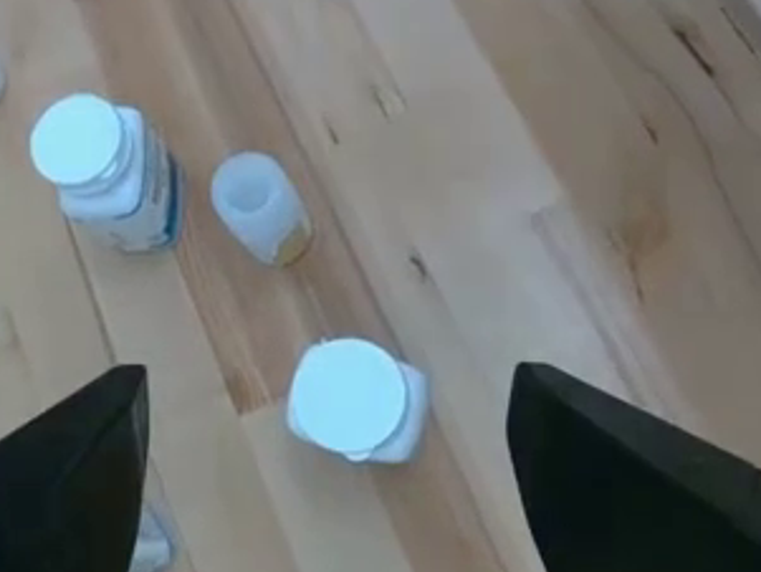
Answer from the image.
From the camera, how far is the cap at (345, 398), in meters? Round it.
0.28
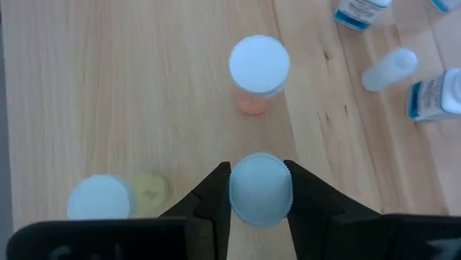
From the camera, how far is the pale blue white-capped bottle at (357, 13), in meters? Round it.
0.29
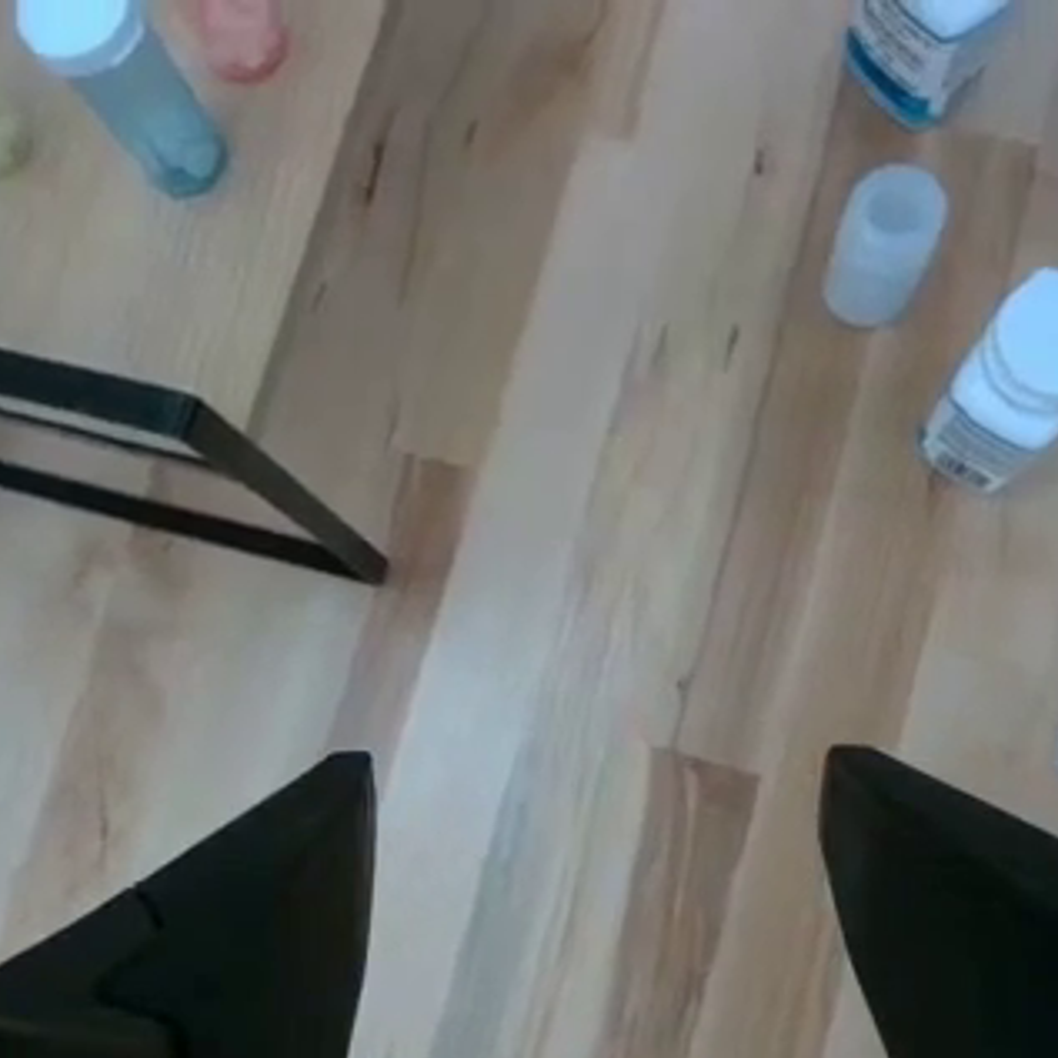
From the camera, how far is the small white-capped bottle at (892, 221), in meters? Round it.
0.36
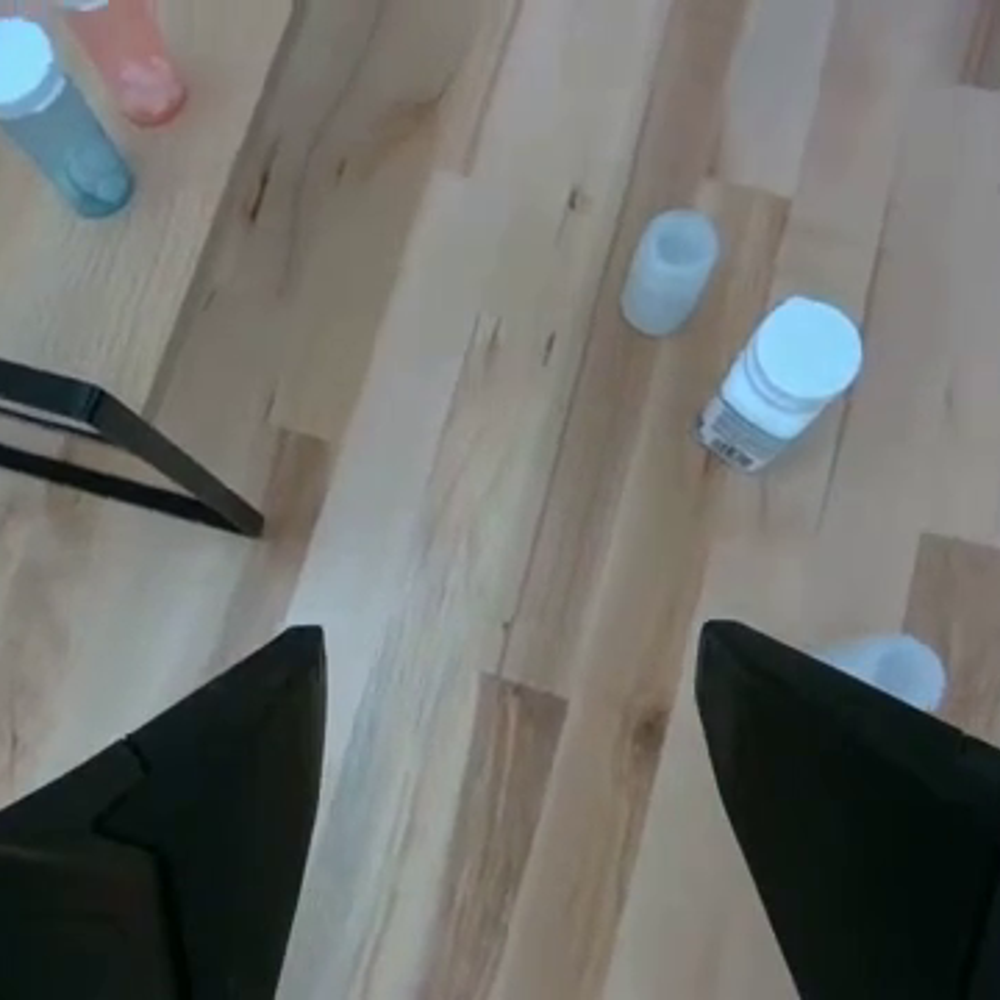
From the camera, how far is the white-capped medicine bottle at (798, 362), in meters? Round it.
0.33
